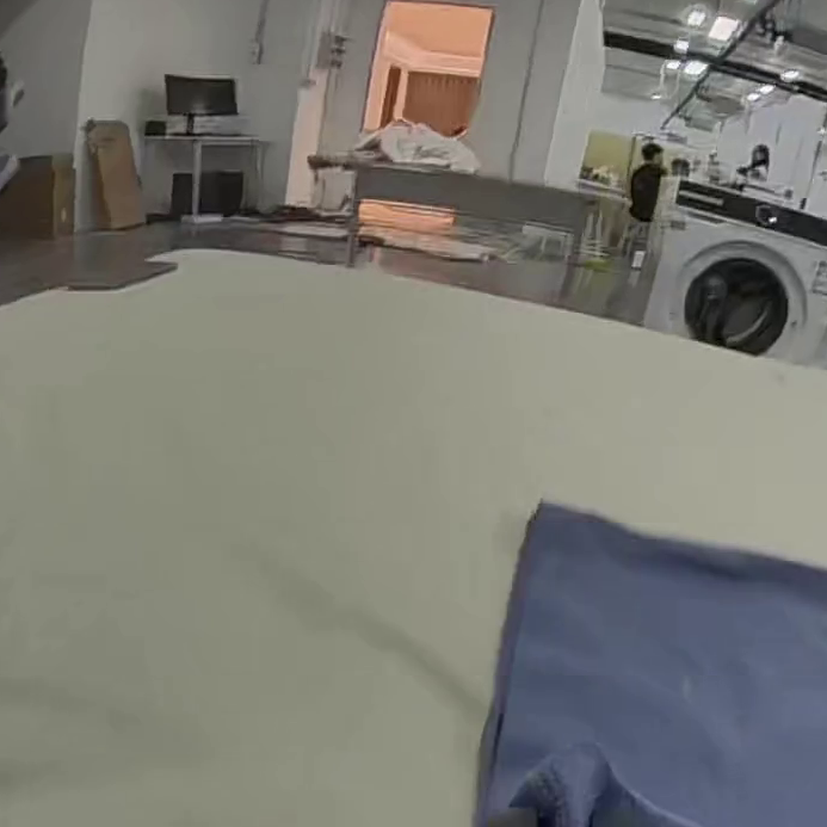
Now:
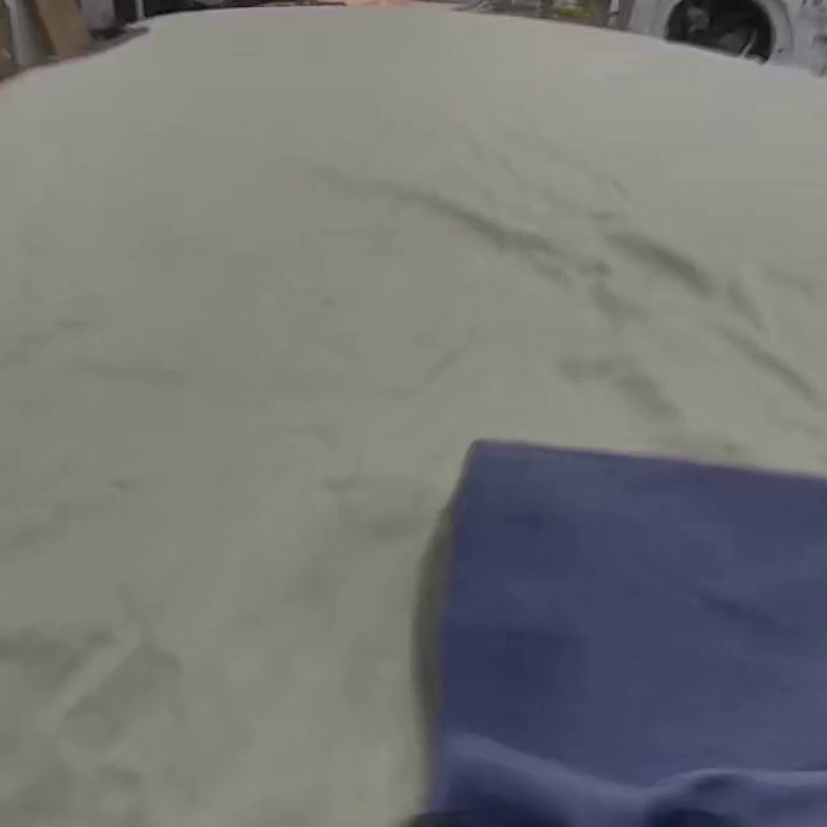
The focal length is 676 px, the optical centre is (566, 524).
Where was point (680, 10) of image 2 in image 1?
[700, 280]
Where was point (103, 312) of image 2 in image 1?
[44, 761]
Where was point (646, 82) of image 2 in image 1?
[664, 417]
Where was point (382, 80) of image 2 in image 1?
[388, 410]
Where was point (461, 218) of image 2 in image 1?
[446, 678]
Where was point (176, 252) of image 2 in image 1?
[128, 682]
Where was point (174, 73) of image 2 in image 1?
[181, 350]
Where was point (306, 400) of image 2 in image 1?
out of view
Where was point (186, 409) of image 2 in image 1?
out of view
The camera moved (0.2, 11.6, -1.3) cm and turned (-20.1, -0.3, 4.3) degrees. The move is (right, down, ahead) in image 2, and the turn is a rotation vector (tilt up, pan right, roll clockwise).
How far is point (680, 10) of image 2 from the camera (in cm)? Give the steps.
Same point in image 1: (700, 280)
Lens distortion: too large to triangulate
Depth ≈ 168.6 cm
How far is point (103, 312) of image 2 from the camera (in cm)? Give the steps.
Same point in image 1: (44, 761)
Lens distortion: too large to triangulate
Depth ≈ 22.4 cm
